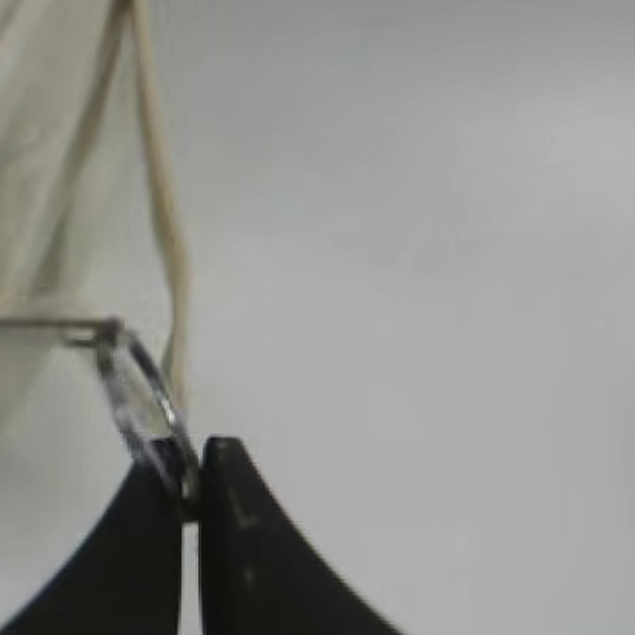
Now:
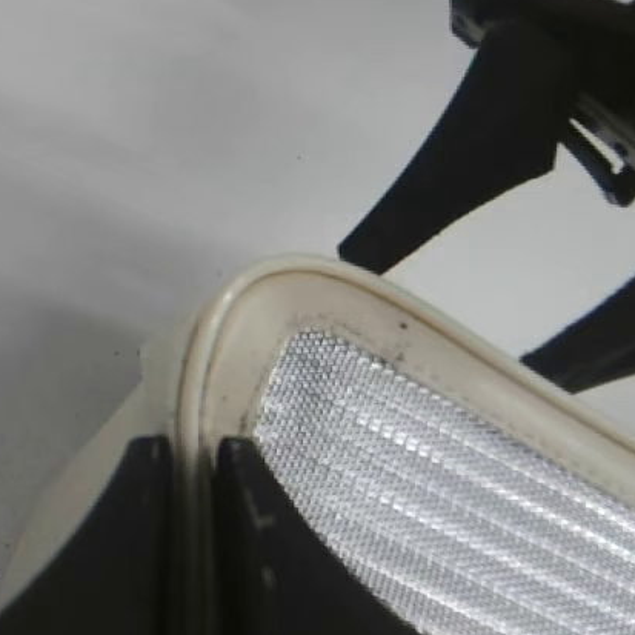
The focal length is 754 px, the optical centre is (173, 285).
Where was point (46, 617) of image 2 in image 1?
on the gripper
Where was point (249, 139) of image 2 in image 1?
out of view
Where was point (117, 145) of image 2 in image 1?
out of view
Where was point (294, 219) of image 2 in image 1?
out of view
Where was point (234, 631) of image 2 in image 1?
on the gripper
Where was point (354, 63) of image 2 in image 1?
out of view
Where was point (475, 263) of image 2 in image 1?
out of view
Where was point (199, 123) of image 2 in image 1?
out of view
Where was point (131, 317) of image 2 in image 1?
out of view
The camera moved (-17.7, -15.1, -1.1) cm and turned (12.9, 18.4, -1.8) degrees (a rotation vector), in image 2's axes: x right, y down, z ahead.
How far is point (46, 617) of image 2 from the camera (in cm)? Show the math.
In image 1: it moves with the camera, so can't triangulate
Depth ≈ 7.1 cm
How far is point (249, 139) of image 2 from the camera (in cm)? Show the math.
In image 1: out of view, so can't triangulate
Depth ≈ 34.6 cm
